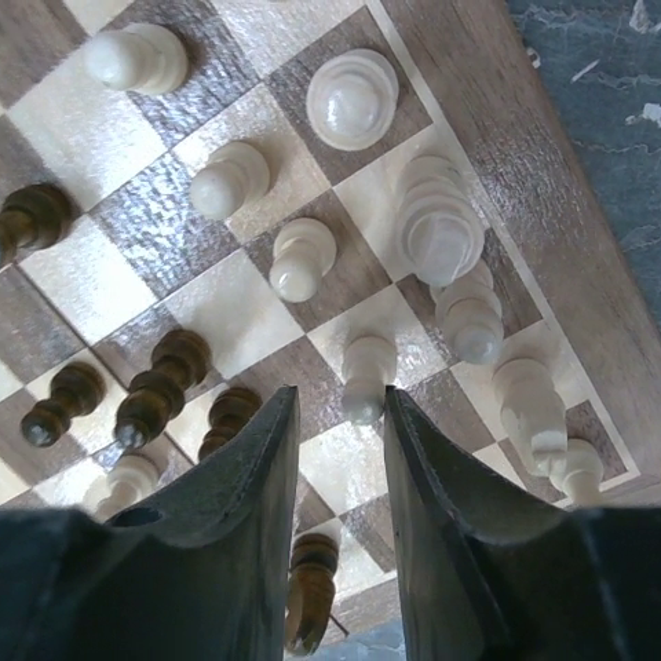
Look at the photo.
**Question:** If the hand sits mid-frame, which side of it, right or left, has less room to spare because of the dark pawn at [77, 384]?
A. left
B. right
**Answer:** A

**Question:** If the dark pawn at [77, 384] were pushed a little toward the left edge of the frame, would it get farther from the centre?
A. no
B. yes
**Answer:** B

